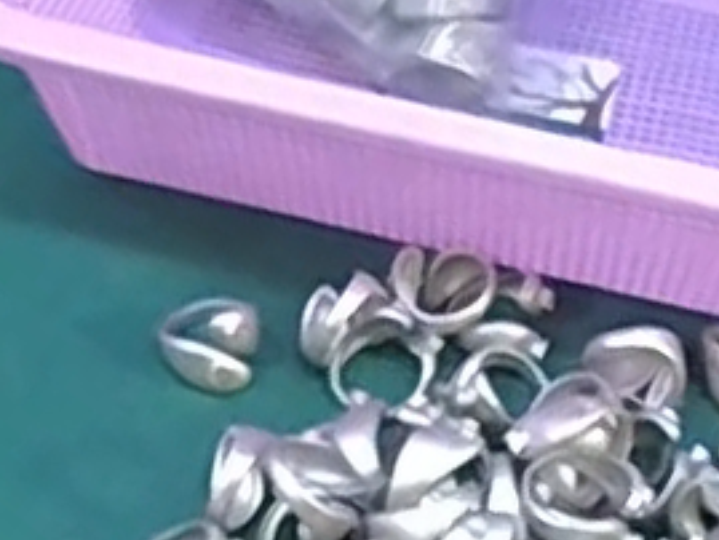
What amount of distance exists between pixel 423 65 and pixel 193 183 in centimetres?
7.1

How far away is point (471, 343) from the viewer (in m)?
0.37

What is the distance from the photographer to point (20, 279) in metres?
0.40

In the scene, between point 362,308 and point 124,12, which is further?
point 124,12

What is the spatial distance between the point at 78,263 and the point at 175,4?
91 mm

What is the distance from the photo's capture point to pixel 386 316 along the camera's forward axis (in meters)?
0.37

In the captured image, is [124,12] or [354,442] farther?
[124,12]

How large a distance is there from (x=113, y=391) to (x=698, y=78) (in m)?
0.20

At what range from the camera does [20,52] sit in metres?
0.36

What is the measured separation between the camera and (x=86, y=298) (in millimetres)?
394

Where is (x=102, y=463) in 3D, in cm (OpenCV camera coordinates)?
(-5.8, 4.4, 36.0)

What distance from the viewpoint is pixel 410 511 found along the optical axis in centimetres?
32.9

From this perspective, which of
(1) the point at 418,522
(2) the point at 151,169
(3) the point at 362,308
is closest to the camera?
(1) the point at 418,522

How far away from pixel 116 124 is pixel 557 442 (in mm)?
141

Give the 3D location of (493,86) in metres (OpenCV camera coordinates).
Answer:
(0.038, -0.053, 0.438)

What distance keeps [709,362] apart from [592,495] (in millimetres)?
57

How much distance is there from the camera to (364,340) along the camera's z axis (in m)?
0.38

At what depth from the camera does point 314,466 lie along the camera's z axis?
340mm

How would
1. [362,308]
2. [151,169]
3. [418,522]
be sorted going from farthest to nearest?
[151,169], [362,308], [418,522]

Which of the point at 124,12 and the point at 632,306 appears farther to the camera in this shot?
the point at 124,12

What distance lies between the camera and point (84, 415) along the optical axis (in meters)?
0.37

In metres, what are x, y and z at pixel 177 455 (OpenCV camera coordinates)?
(-0.042, 0.043, 0.362)
